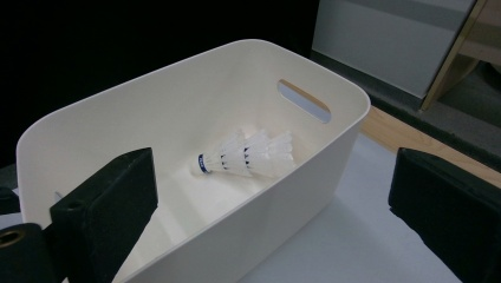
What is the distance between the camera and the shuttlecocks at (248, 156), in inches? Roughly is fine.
12
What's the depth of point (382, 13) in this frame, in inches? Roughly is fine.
48
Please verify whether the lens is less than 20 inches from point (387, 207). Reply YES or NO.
YES
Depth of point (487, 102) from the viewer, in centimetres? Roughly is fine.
136
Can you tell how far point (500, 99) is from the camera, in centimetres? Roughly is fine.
137
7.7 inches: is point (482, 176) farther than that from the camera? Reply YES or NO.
YES
